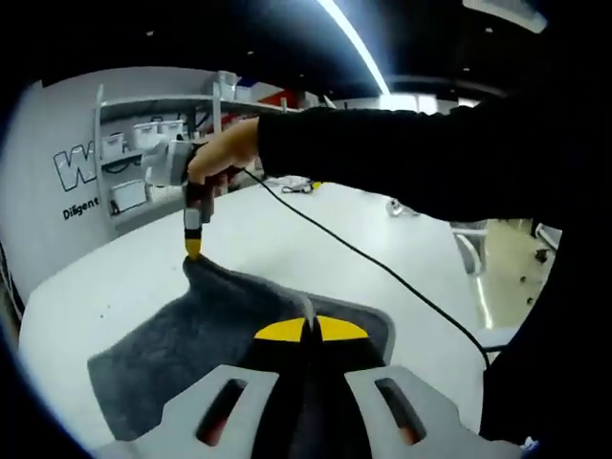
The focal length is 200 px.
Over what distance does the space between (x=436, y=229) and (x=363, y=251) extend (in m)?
0.276

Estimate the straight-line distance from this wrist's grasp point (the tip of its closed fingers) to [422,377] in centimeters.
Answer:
17.9

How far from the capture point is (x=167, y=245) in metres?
0.536

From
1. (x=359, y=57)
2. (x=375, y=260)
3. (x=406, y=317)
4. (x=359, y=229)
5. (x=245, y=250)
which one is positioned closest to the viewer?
(x=406, y=317)

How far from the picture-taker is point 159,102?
55.61 inches

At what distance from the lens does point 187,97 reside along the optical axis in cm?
160.3

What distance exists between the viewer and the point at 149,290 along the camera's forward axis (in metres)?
0.320

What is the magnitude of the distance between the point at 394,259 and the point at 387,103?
211.38 inches

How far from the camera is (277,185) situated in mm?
1254

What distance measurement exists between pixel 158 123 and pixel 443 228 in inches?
92.72

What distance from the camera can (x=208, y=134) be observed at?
239.9cm

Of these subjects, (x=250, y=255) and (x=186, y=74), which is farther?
(x=186, y=74)

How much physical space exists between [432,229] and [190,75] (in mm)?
3411

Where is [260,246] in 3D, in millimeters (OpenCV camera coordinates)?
(-125, 44, 505)

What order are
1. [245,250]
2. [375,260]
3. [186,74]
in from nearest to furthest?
[375,260], [245,250], [186,74]

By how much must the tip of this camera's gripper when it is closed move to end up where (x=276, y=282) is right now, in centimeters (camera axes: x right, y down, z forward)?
(-5.8, 4.8, 23.8)

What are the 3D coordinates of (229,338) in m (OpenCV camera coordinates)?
(-0.106, 0.146, 0.227)

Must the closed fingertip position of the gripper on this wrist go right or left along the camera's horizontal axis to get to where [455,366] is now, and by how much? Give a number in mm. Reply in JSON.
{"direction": "right", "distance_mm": 180}

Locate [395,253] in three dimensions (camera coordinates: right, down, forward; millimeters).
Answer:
(193, 56, 429)

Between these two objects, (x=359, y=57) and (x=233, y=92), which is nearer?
(x=233, y=92)

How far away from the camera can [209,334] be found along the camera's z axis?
0.763ft

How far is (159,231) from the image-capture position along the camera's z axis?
654 millimetres

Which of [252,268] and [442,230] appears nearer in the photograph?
[252,268]

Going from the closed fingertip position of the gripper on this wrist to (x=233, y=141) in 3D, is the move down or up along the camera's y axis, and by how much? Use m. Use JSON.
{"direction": "up", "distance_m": 0.163}

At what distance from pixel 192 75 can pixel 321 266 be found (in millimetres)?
3331

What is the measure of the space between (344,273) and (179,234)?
584 millimetres

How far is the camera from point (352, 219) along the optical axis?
0.653 metres
